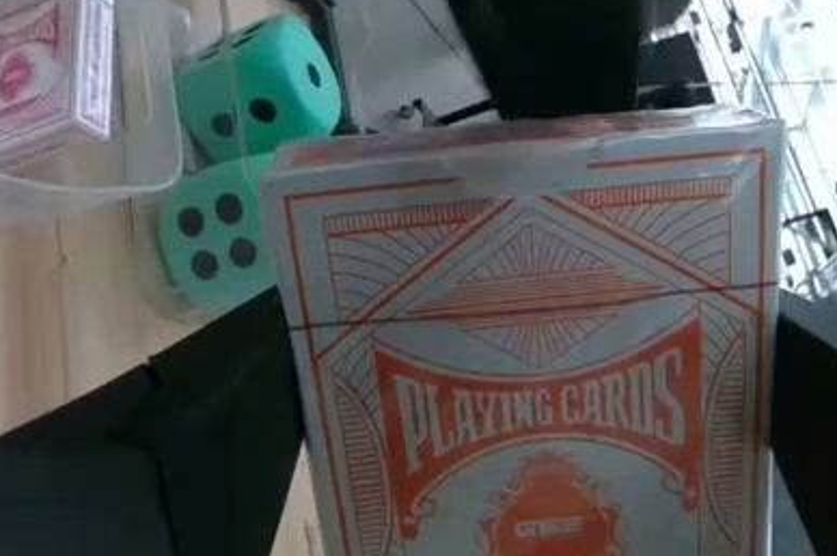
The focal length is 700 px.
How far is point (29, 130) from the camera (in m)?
0.28
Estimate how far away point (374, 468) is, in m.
0.09
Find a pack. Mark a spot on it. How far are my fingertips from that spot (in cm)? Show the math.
Where the fingertips would meet: pixel (531, 312), depth ≈ 10.9 cm
Pack: pixel (529, 371), depth ≈ 9.0 cm
Ahead = object depth − fingertip depth = 9.0 − 10.9 = -1.9 cm
Right of the fingertips ≈ -0.2 cm
Down from the fingertips ≈ 0.4 cm
Distance = √(ahead² + right² + down²) = √((-1.9)² + (-0.2)² + 0.4²) = 2.0 cm
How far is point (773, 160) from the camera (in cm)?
8.3
